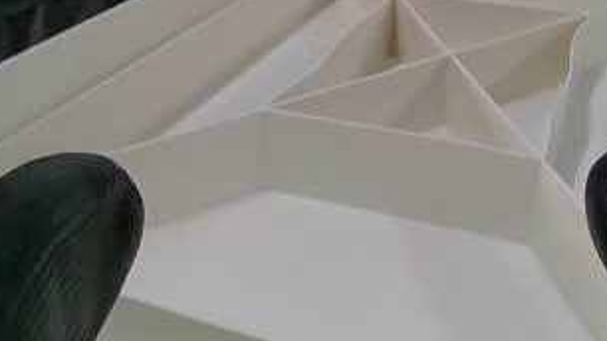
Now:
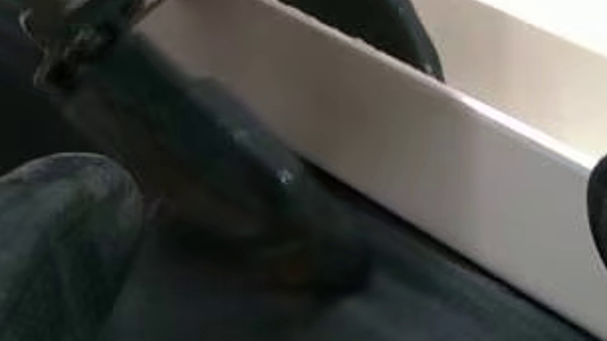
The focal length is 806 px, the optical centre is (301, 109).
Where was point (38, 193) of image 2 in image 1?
on the gripper
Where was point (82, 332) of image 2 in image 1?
on the gripper
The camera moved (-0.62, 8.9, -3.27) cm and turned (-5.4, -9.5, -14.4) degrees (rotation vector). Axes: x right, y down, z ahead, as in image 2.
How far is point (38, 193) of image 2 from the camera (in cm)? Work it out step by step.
Same point in image 1: it moves with the camera, so can't triangulate
Depth ≈ 7.9 cm
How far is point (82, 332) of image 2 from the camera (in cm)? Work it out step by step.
Same point in image 1: it moves with the camera, so can't triangulate
Depth ≈ 8.1 cm
